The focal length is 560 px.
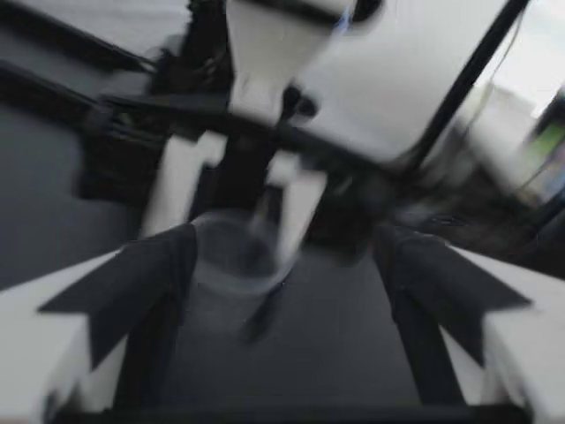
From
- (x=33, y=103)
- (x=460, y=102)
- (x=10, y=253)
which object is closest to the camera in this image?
(x=10, y=253)

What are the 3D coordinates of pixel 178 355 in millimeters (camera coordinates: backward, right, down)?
(-375, -81, 98)

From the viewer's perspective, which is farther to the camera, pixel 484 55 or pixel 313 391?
pixel 484 55

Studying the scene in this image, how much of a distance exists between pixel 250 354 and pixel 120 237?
0.465 feet

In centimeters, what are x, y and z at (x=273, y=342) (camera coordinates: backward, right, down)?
(-41.8, -2.0, 9.9)

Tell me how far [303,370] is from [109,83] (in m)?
0.42

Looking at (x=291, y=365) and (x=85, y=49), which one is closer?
(x=291, y=365)

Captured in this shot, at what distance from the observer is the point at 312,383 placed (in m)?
0.40

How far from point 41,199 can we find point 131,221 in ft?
0.23

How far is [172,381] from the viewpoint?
1.173ft

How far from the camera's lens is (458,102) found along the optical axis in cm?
76.4

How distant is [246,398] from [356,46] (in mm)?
603

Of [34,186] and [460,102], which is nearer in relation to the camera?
[34,186]

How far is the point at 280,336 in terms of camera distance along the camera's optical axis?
16.77 inches

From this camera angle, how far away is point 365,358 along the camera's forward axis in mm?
443

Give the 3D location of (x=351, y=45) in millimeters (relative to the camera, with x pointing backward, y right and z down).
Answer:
(-833, 76, -242)

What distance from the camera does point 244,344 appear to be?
1.331 ft

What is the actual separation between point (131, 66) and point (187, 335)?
43.6 cm

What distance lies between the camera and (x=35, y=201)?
1.441 feet

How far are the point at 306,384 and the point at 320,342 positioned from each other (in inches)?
1.86

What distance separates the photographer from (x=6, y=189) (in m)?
0.44

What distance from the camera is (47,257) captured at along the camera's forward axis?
15.65 inches

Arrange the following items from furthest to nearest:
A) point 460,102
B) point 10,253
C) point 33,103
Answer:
1. point 460,102
2. point 33,103
3. point 10,253
